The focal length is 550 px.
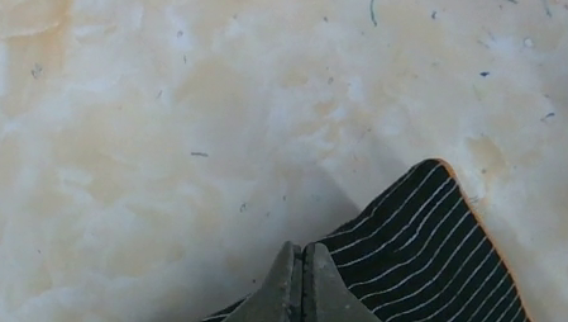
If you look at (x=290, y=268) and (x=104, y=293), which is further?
(x=104, y=293)

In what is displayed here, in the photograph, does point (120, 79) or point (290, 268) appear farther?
point (120, 79)

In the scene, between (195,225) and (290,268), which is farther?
(195,225)

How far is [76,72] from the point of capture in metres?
0.250

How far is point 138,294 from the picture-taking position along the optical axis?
232 millimetres

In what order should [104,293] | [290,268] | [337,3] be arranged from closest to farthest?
[290,268] → [104,293] → [337,3]

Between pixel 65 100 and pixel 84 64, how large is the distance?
19 millimetres

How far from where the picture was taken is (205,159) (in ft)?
0.793

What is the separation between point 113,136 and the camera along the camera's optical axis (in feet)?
0.802

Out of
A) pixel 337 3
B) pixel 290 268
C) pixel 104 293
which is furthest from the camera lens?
pixel 337 3

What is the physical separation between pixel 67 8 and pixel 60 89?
3.8 centimetres

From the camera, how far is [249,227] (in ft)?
0.774

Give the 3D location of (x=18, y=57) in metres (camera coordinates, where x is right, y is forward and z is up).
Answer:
(-0.119, 0.252, 0.046)

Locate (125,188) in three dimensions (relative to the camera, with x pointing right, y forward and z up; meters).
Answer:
(-0.069, 0.240, -0.012)

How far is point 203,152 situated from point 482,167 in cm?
12.3

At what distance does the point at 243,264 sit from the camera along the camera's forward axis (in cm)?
23.3

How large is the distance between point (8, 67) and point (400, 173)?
18.1 centimetres

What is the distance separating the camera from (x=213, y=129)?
24.4 centimetres

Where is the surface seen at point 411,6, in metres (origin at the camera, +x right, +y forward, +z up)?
(0.059, 0.252, 0.070)

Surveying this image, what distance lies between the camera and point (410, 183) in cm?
23.6

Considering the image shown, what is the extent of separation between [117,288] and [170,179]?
5.1cm

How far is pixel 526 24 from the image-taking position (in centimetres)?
24.9
